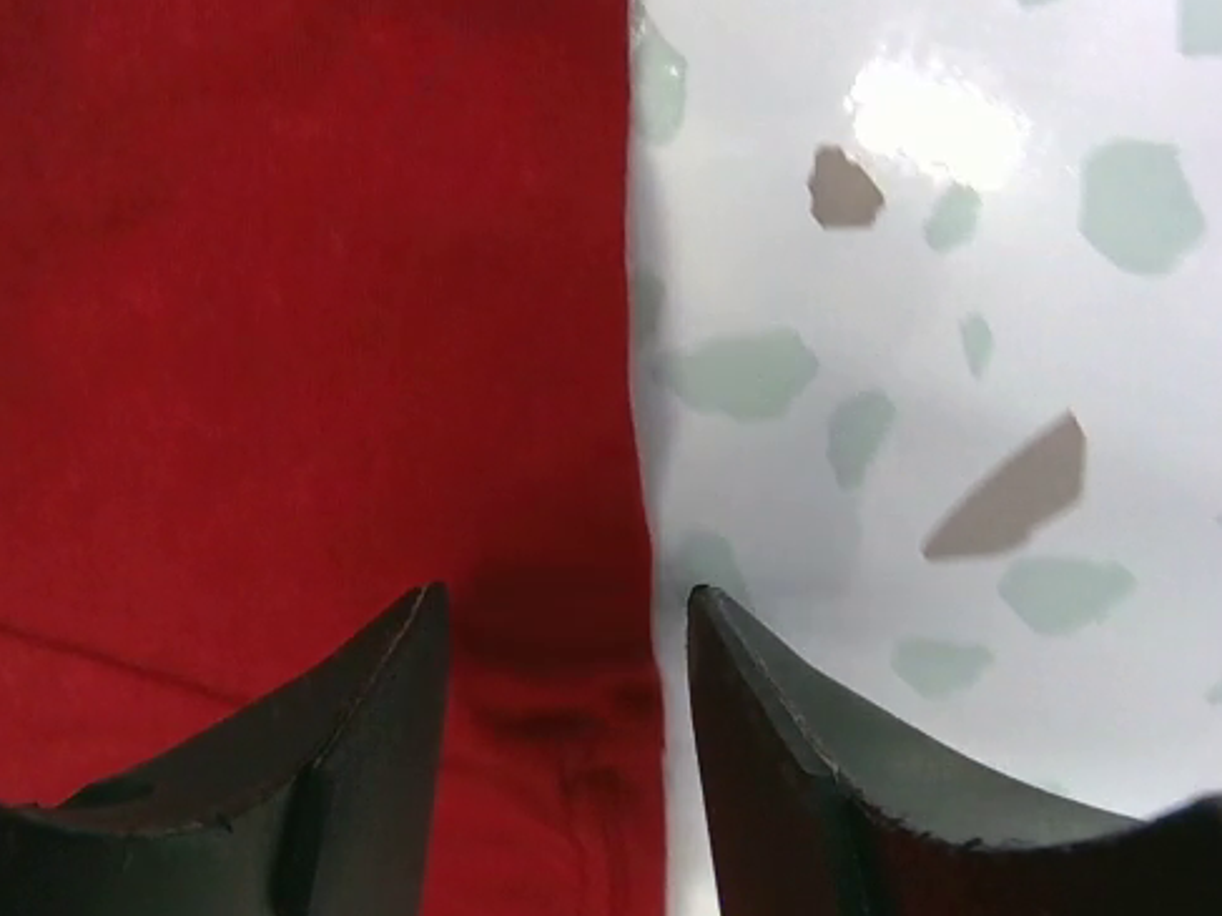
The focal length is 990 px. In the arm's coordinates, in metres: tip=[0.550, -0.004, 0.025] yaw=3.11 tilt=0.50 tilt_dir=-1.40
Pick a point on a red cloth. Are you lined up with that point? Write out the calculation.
Red cloth: pixel (189, 289)
Spot straight below the gripper: (569, 594)
Gap right in the picture: about -0.056 m
Gap up in the picture: about 0.047 m
Picture right, in the arm's axes = (cos(yaw), sin(yaw)) = (cos(3.11), sin(3.11)) = (-1.000, 0.032)
Picture up, in the arm's axes = (-sin(yaw), cos(yaw)) = (-0.032, -1.000)
Move = gap right * picture right + gap up * picture up = -0.056 * (-1.000, 0.032) + 0.047 * (-0.032, -1.000) = (0.054, -0.049) m
Goal = tip + move = (0.550, -0.004) + (0.054, -0.049) = (0.604, -0.053) m
Length of the move = sqrt(0.054^2 + (-0.049)^2) = 0.073 m
Lined up (within 0.02 m)? 0.073 >= 0.02, so no
